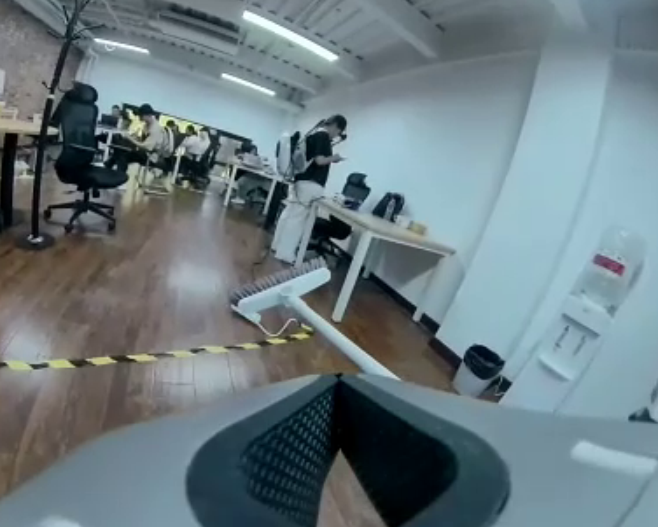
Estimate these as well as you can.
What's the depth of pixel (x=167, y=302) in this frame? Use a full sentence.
Looking through the camera, pixel (x=167, y=302) is about 143 centimeters away.

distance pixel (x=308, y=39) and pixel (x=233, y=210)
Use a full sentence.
Pixel (x=233, y=210) lies at a distance from pixel (x=308, y=39) of about 274 centimeters.

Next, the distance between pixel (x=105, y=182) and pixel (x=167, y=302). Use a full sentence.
The estimated distance from pixel (x=167, y=302) to pixel (x=105, y=182) is 133 centimeters.

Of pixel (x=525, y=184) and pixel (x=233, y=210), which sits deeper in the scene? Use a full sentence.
When pixel (x=525, y=184) and pixel (x=233, y=210) are compared by camera distance, the farther is pixel (x=233, y=210).

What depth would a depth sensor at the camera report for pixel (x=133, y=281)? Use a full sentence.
The camera is separated from pixel (x=133, y=281) by 147 centimeters.

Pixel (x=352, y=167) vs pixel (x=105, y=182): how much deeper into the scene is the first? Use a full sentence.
Measured from the camera, pixel (x=352, y=167) sits behind pixel (x=105, y=182) by 192 centimeters.

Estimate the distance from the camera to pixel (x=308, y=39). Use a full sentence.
The distance between the camera and pixel (x=308, y=39) comes out to 239 centimeters.

